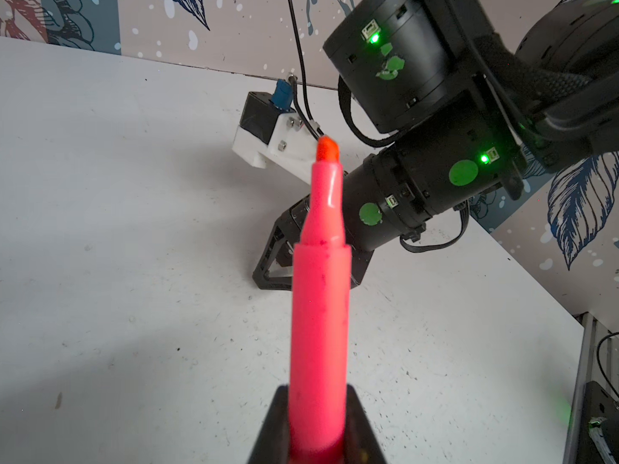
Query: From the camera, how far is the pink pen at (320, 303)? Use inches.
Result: 3 in.
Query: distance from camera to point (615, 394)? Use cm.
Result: 41 cm.
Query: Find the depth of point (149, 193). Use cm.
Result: 29 cm.
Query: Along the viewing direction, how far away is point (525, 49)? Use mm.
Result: 170 mm.
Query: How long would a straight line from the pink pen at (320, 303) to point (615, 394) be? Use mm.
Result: 604 mm.
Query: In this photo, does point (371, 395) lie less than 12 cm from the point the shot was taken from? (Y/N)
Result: N.
